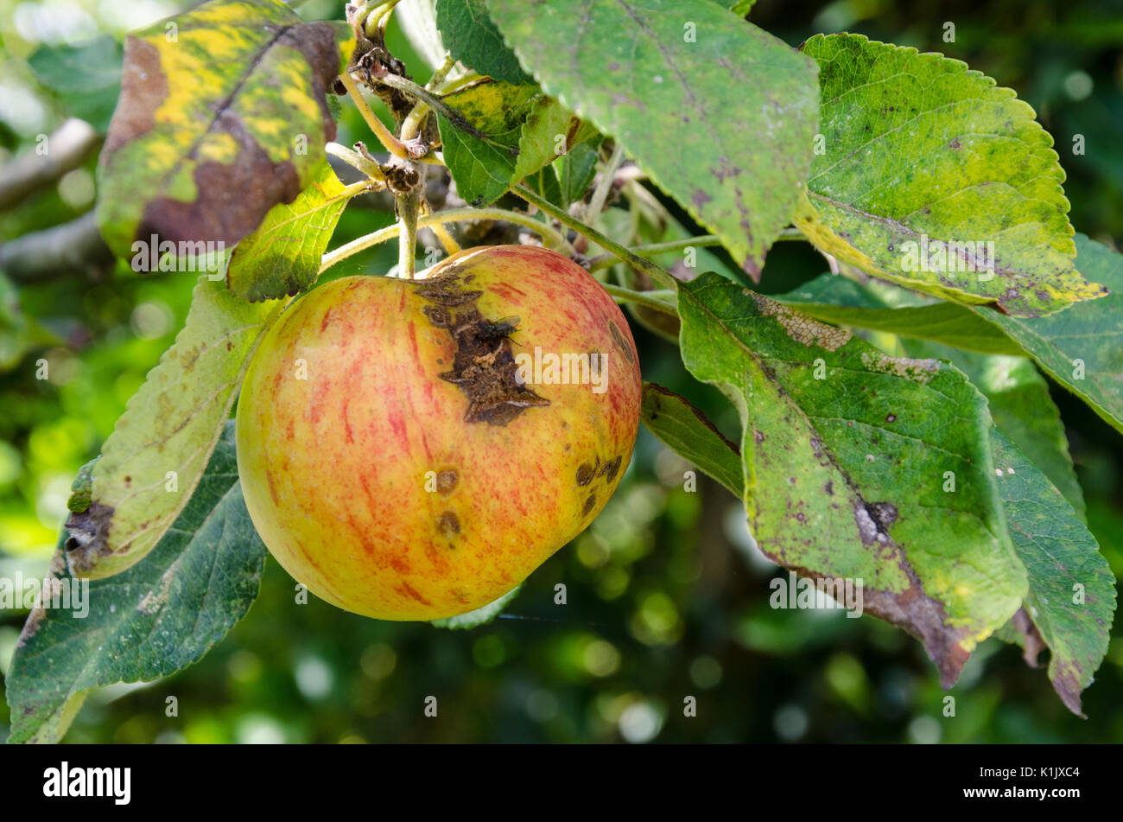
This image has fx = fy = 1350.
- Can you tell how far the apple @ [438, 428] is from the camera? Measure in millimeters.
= 226
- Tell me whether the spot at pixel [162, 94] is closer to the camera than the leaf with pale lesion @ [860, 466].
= yes
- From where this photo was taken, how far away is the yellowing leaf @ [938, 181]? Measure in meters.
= 0.25
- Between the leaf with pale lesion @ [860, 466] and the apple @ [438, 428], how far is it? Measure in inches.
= 3
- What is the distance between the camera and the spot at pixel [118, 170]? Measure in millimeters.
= 189
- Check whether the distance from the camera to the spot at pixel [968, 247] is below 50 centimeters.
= yes
